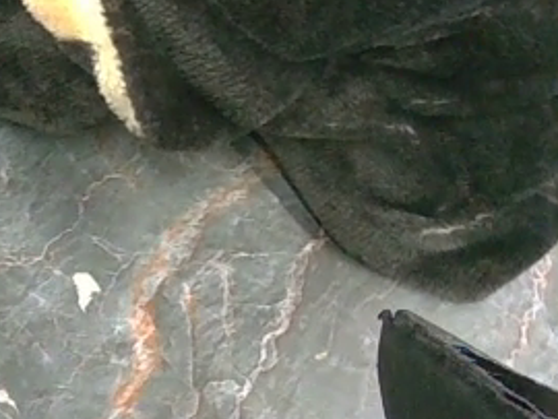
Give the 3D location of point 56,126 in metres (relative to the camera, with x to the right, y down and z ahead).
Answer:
(-0.058, -0.022, 0.207)

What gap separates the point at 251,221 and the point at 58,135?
6.4 cm

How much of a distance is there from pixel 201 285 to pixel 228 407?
0.118 feet

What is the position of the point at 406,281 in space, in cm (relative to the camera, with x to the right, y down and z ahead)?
(3.7, 2.2, 24.9)

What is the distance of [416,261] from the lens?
24.1cm

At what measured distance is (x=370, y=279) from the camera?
250 mm

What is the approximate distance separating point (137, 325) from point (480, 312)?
107mm

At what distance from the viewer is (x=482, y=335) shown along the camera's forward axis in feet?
0.831

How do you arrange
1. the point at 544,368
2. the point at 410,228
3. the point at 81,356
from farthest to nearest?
1. the point at 544,368
2. the point at 410,228
3. the point at 81,356

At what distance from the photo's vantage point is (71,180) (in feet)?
0.769

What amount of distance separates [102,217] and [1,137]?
40mm

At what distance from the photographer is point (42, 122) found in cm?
20.6

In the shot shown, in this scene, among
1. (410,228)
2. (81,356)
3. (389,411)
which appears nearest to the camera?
(389,411)

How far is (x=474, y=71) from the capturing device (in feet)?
0.685

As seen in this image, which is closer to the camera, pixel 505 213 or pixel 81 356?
pixel 81 356

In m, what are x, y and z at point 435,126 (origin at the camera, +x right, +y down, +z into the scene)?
(0.040, -0.022, 0.223)

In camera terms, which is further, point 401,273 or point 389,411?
point 401,273

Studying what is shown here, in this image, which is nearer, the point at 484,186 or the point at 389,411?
the point at 389,411

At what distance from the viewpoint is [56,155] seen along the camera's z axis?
237mm

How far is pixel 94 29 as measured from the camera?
14.0 cm

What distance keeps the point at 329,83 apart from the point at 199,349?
8.0 centimetres

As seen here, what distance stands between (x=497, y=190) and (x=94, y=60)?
134 millimetres

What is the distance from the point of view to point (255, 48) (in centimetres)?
16.8
